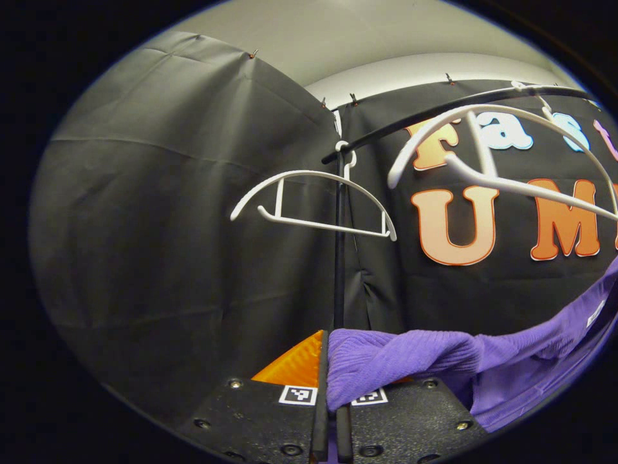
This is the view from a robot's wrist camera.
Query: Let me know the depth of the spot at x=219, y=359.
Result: about 348 millimeters
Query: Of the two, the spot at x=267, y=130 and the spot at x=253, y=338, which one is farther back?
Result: the spot at x=267, y=130
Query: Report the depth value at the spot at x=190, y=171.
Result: about 380 millimeters
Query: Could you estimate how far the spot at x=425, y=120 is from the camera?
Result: about 220 millimeters
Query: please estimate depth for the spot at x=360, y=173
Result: about 834 millimeters
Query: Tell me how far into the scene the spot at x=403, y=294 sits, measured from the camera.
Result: about 744 millimeters
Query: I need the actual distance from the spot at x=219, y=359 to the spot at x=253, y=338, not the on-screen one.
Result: about 115 millimeters
